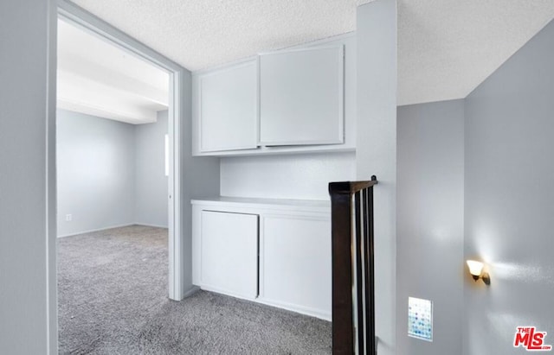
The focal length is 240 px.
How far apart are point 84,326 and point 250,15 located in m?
2.43

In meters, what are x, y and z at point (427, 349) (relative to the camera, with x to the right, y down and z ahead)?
(1.96, 2.25, 3.12)

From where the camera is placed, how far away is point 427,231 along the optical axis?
10.2 ft

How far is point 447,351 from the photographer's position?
9.96ft

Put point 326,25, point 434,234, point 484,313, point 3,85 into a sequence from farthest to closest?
point 434,234 → point 484,313 → point 326,25 → point 3,85

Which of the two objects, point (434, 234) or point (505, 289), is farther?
point (434, 234)

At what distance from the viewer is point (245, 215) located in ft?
6.61

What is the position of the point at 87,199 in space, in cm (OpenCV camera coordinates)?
(-374, 43, 473)

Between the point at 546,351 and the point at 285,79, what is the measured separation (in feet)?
8.15

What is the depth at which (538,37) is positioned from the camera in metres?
1.55

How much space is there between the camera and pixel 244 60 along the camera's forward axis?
206 cm

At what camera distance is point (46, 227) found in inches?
46.8

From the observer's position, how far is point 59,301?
6.79ft

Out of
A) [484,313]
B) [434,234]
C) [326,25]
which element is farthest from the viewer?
[434,234]

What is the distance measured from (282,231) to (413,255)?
7.44 ft

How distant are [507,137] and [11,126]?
322cm

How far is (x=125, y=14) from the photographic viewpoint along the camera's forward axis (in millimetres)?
1507

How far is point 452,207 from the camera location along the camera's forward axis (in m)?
3.03

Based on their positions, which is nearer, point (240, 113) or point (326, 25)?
point (326, 25)

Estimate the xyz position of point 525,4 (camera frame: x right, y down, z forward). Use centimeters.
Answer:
(135, -94, 130)

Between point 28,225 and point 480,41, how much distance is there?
2.95 m

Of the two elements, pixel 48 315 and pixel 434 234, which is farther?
pixel 434 234

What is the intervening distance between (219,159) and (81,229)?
12.7ft
